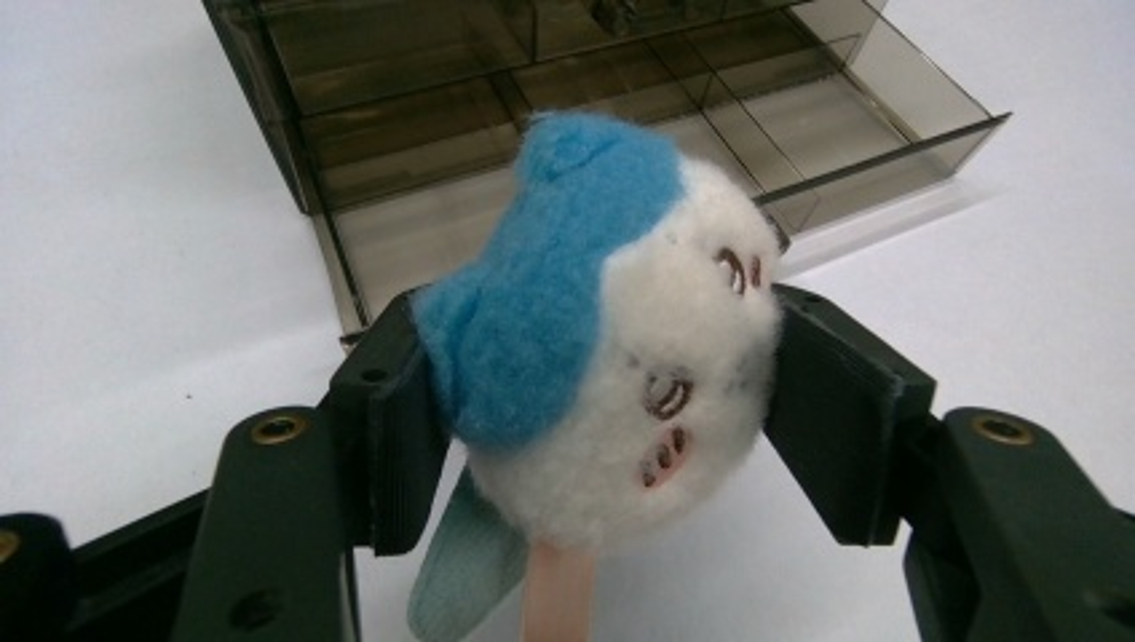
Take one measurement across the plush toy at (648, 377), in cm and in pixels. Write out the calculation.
Real span ~ 4.9 cm
Edges: (434, 376), (768, 379)
Apparent span = sqrt((768 - 434)**2 + (379 - 376)**2) = 334 px
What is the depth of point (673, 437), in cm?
8.0
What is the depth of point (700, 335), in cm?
7.5
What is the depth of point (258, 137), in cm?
20.9
